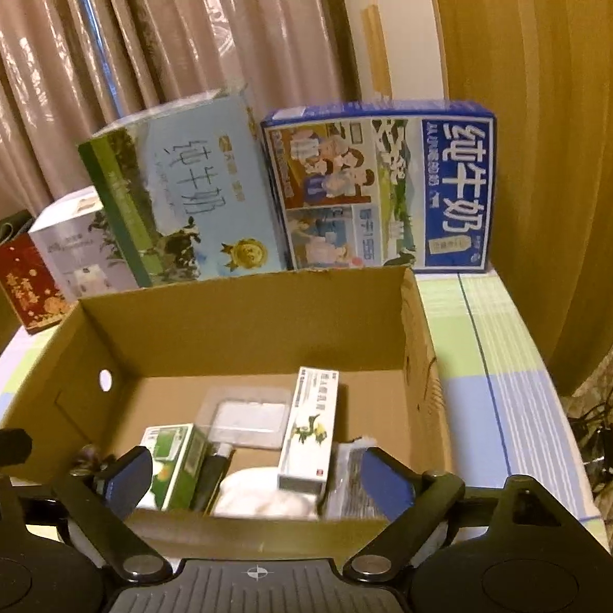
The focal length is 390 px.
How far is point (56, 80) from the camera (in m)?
1.003
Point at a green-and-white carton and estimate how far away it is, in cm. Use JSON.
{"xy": [177, 459], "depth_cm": 32.3}
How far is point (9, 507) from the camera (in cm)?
6.5
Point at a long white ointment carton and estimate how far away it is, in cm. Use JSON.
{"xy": [309, 431], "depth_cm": 31.3}
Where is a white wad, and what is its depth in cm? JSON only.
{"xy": [268, 493], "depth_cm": 29.9}
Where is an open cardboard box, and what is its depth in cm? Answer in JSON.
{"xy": [242, 322], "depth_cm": 36.6}
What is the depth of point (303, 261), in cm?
51.2
